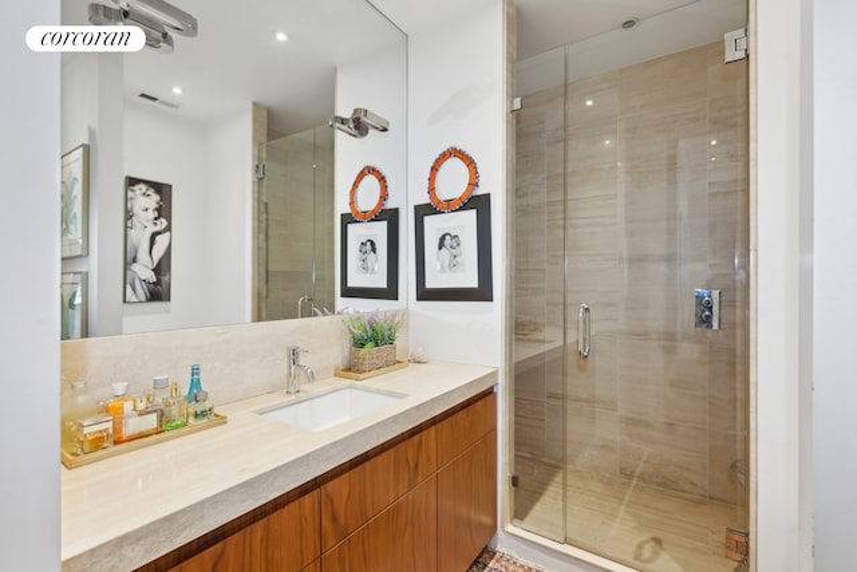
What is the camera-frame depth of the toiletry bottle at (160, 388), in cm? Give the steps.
Opposite edges: (159, 375), (159, 406)
Physical size across the view ≈ 8.5 cm
Size in the image = 406 - 375 = 31 px
Focal length ≈ 390 px
Depth = focal length · physical size / size in the image = 390 · 8.5 / 31 = 106.9 cm
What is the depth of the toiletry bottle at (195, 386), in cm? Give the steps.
Opposite edges: (198, 364), (193, 402)
Physical size across the view ≈ 11.6 cm
Size in the image = √((198 - 193)² + (402 - 364)²) = 38 px
Depth = focal length · physical size / size in the image = 390 · 11.6 / 38 = 119.1 cm
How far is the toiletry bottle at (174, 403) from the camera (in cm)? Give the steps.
Opposite edges: (174, 381), (173, 430)
Physical size across the view ≈ 13.6 cm
Size in the image = √((174 - 173)² + (430 - 381)²) = 49 px
Depth = focal length · physical size / size in the image = 390 · 13.6 / 49 = 108.2 cm
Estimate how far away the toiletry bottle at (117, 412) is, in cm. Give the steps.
Opposite edges: (128, 383), (112, 441)
Physical size across the view ≈ 15.4 cm
Size in the image = √((128 - 112)² + (441 - 383)²) = 60 px
Depth = focal length · physical size / size in the image = 390 · 15.4 / 60 = 100.1 cm
